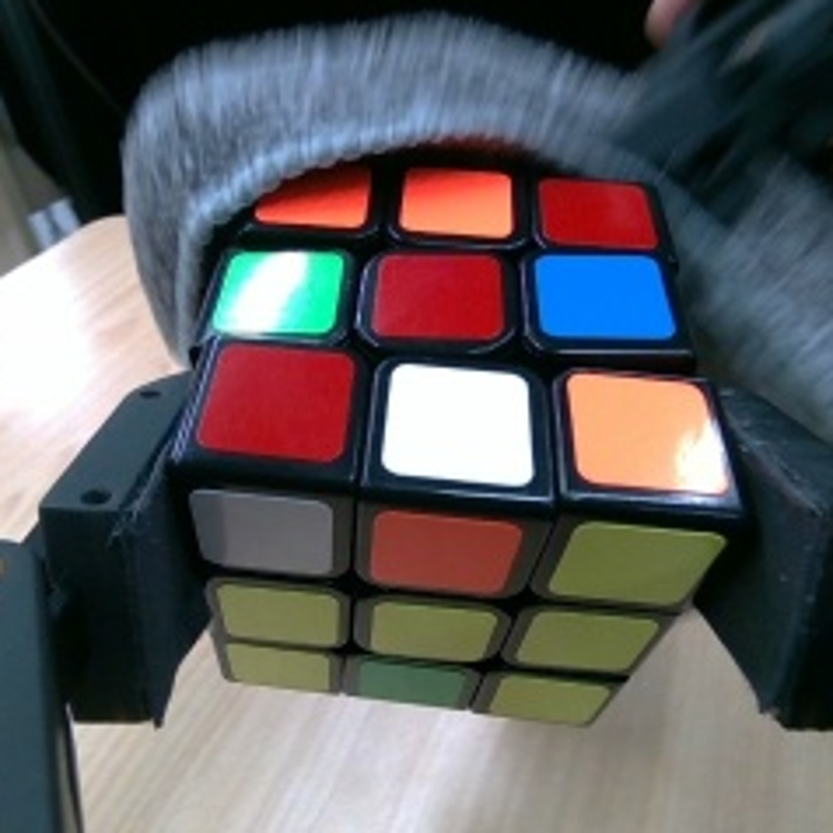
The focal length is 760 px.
the colour cube z distance from camera = 80 mm
the colour cube width across = 61 mm
length of the colour cube = 89 mm
